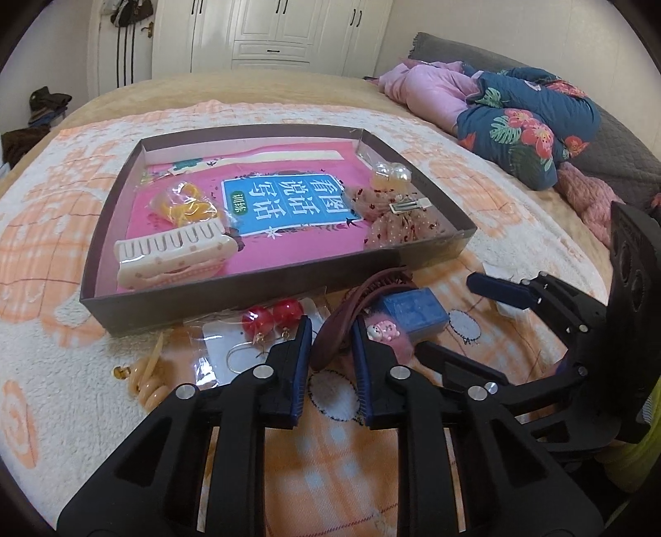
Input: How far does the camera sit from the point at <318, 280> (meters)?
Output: Maybe 0.149 m.
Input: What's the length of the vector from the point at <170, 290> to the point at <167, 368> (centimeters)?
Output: About 4.4 cm apart.
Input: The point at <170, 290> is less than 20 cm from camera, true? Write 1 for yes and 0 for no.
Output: 1
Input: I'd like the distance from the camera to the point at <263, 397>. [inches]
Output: That's 2.7 in.
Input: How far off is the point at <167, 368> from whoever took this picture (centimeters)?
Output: Close to 10.6 cm.
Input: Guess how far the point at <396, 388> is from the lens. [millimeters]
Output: Depth: 72 mm.
